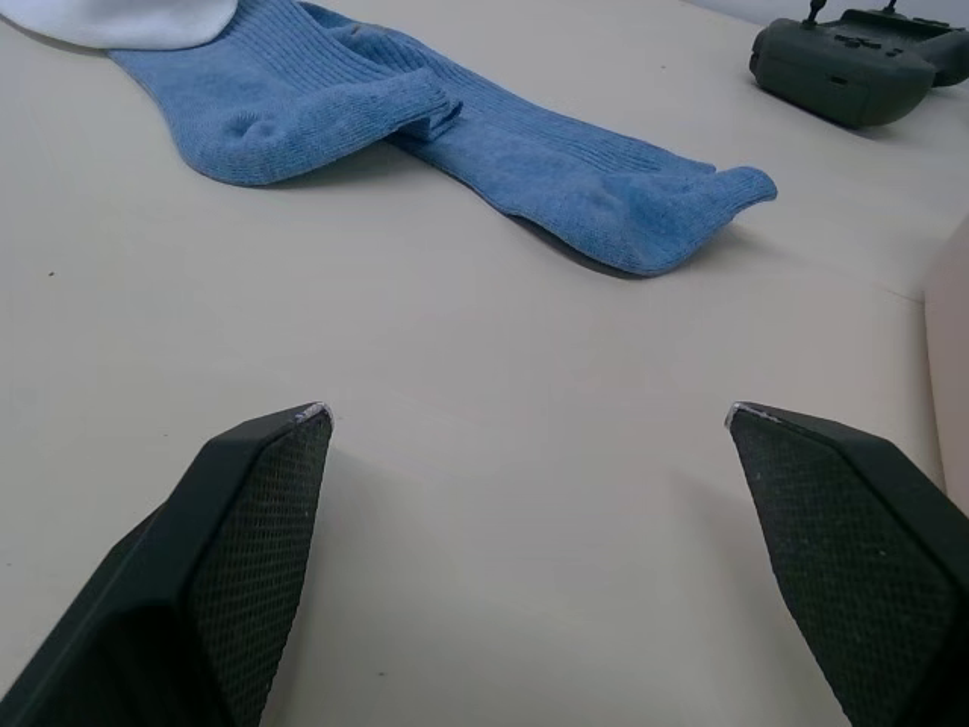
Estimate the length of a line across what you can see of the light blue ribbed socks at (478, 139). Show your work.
Real size ≈ 24.5 cm
Endpoints: (110, 57), (759, 202)
Size in pixels = √((759 - 110)² + (202 - 57)²) = 665 px
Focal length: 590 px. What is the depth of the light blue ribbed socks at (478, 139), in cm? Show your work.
Depth = focal length · real size / size in pixels = 590 · 24.5 / 665 = 21.7 cm
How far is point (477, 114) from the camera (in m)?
0.236
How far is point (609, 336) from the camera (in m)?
0.161
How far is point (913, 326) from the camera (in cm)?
19.3
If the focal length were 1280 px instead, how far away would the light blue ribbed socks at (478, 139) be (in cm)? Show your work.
Depth = focal length · real size / size in pixels = 1280 · 24.5 / 665 = 47.2 cm
